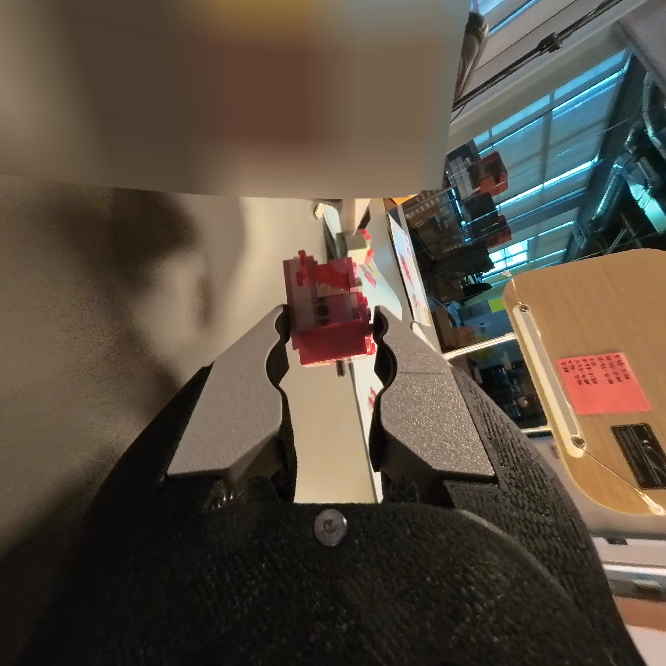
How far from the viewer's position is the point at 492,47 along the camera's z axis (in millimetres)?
2688

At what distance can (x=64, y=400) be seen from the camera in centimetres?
9.7

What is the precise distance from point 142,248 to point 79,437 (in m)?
0.086

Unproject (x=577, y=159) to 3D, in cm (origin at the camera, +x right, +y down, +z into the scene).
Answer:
(372.8, -265.4, 426.3)

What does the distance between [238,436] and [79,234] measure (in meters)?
0.114

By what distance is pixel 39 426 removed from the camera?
0.090 meters

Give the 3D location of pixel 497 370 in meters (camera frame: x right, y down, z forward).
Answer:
(2.600, 0.588, 4.405)

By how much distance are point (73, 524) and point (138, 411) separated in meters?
0.038

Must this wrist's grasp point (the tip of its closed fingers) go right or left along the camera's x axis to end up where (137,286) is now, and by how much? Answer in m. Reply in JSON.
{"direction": "left", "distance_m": 0.089}

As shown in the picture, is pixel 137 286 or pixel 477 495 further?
pixel 137 286

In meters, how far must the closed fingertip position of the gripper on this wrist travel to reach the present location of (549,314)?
0.424

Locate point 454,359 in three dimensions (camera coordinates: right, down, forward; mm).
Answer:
(1205, 260, 2770)

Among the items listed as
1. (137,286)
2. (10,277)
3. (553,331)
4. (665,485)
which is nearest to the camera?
(10,277)

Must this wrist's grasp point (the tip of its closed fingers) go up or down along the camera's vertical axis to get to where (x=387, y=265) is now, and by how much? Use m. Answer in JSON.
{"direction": "up", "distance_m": 0.103}

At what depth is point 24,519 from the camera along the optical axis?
3.22 inches

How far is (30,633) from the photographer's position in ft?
0.252

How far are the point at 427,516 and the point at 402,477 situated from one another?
1.9 centimetres

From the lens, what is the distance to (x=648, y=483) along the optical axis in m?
0.317

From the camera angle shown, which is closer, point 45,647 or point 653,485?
point 45,647

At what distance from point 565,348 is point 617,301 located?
103 millimetres

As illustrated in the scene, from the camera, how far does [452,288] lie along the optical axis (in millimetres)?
4766

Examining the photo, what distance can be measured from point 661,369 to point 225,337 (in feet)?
1.703

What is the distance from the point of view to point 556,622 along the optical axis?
1.57 inches

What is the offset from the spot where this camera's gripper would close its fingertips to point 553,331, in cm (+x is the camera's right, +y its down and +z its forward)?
(32.5, 1.1, 25.8)

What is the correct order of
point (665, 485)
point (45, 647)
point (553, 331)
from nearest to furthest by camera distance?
point (45, 647), point (665, 485), point (553, 331)

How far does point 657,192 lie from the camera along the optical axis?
316.5cm
